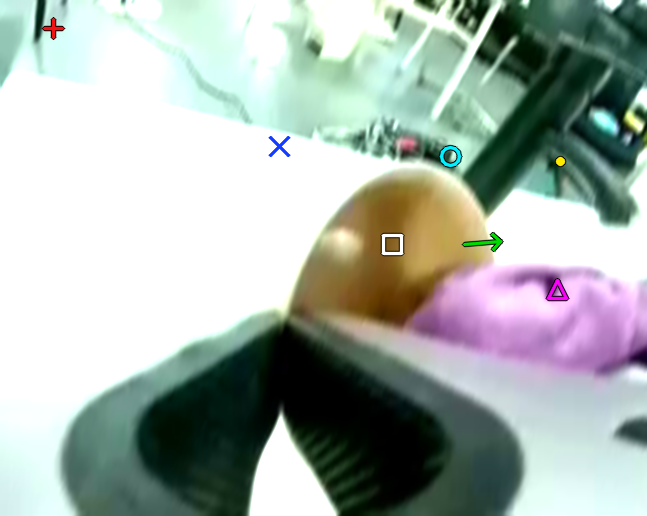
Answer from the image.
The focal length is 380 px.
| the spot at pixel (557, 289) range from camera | 15 cm |
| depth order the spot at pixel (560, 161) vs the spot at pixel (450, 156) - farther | the spot at pixel (450, 156) |
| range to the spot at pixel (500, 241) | 35 cm |
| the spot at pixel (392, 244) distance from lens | 15 cm |
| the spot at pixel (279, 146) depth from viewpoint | 27 cm |
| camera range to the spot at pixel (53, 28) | 89 cm |
